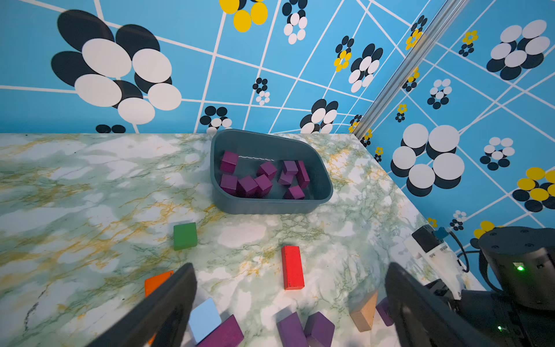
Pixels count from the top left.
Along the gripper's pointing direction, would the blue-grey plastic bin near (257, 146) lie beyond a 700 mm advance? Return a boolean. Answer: False
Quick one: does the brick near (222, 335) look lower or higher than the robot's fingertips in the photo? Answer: Lower.
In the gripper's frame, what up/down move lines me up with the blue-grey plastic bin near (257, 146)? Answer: 80 mm down.
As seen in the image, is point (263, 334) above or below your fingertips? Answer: Below.
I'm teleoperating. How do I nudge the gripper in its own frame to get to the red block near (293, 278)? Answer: 11 mm right, then 206 mm down, then 135 mm forward.
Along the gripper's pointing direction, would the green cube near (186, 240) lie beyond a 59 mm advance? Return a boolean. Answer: True
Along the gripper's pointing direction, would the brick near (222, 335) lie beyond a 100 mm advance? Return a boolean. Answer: False
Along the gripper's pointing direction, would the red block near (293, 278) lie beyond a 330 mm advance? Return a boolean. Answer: False
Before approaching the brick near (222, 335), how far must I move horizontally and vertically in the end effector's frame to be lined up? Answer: 77 mm left, then 188 mm down.
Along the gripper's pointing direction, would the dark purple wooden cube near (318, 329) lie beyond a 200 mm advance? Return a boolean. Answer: False
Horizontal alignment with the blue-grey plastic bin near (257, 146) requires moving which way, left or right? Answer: Left.
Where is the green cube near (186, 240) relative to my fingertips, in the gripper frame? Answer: 147 mm left, then 134 mm down, then 142 mm forward.
